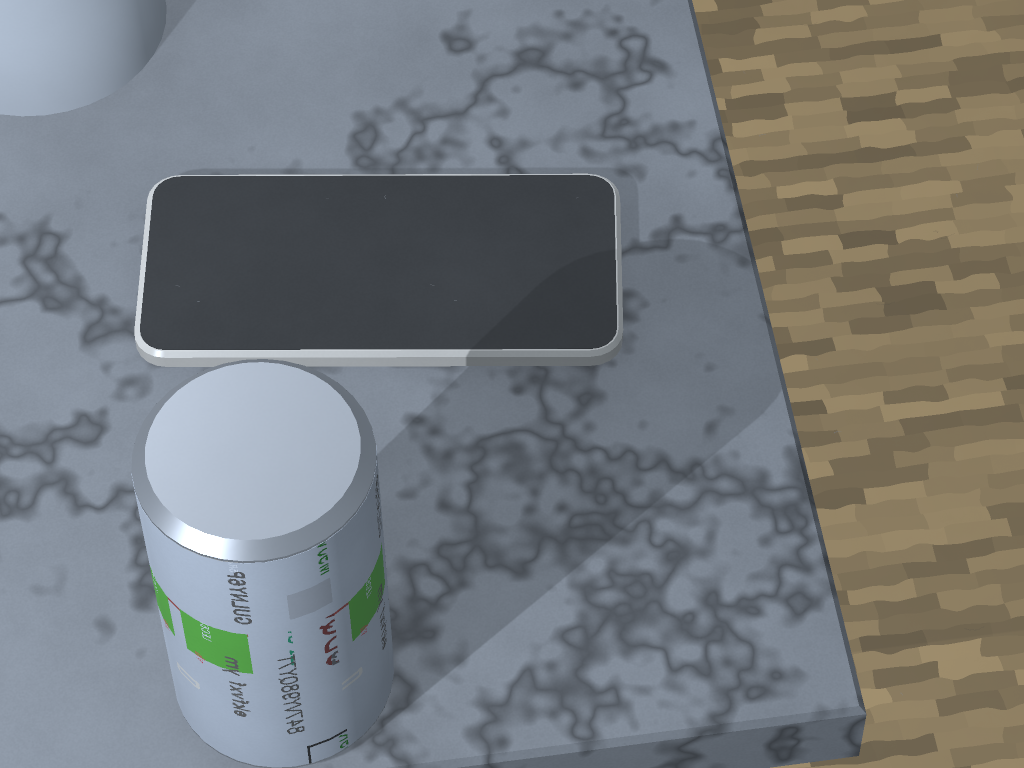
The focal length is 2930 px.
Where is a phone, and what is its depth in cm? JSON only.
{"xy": [381, 270], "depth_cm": 96.6}
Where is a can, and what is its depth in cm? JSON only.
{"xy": [268, 559], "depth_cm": 77.0}
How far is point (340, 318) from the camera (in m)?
0.954
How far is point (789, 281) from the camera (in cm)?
206.7
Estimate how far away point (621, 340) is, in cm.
95.2
